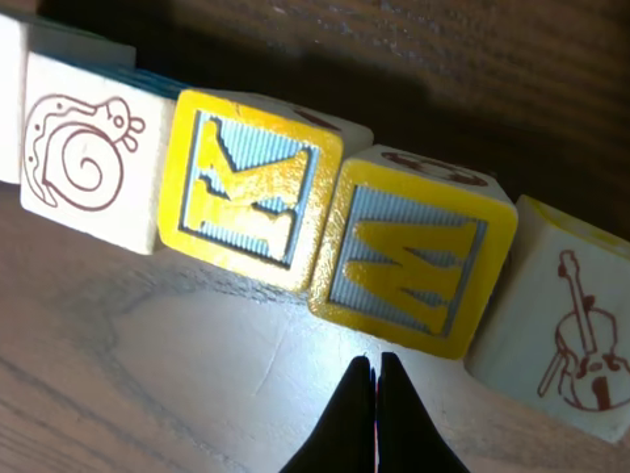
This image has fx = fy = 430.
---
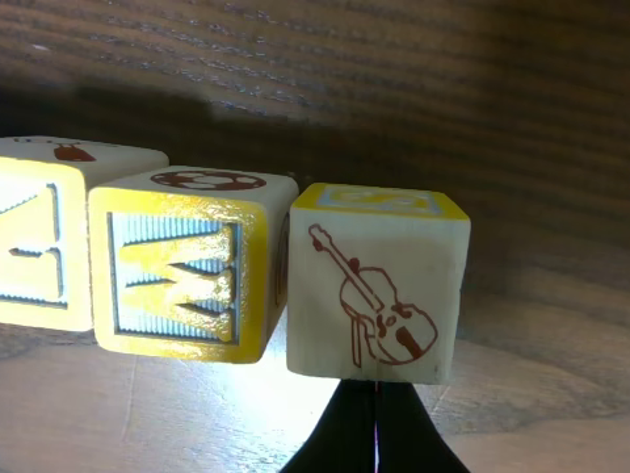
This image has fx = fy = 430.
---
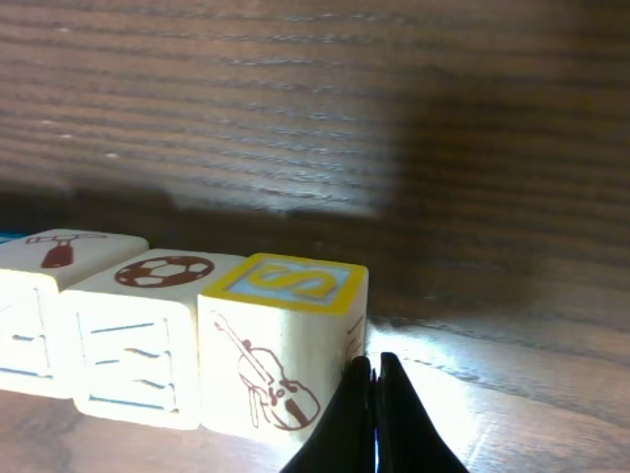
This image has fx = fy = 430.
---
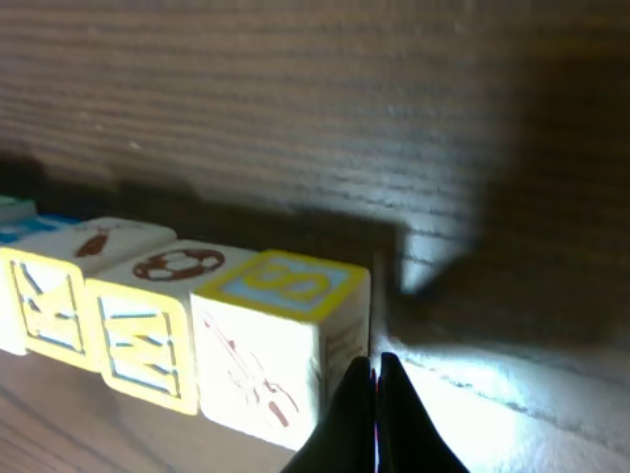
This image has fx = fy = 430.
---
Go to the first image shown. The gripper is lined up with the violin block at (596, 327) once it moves 37 mm to the right and 29 mm up.
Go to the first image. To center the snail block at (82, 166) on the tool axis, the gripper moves 52 mm to the left and 50 mm up.
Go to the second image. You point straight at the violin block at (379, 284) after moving 2 mm to the right and 34 mm up.
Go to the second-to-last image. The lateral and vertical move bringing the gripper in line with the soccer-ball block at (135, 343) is 48 mm to the left and 14 mm up.
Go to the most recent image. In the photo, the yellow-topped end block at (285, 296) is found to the left of the gripper.
